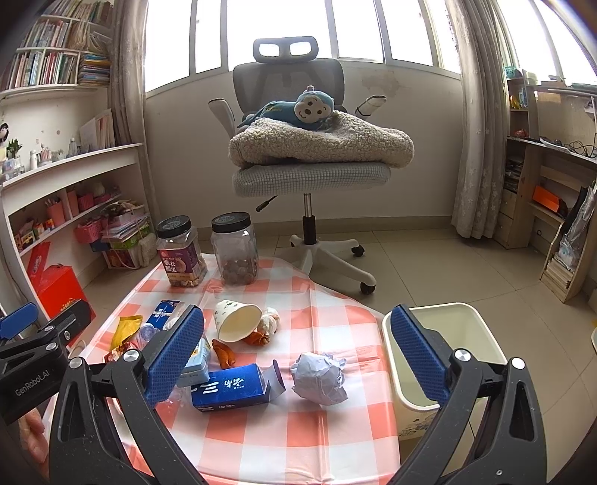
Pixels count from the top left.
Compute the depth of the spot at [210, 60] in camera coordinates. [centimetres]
101.8 cm, roughly.

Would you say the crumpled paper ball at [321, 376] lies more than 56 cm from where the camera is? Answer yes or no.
no

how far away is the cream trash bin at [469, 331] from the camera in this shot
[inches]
14.5 in, roughly.

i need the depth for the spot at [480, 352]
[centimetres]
Maybe 31.3 cm.

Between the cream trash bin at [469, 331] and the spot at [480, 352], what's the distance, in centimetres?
About 6.3 cm apart.

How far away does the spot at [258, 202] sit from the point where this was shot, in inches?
Roughly 54.8 in.

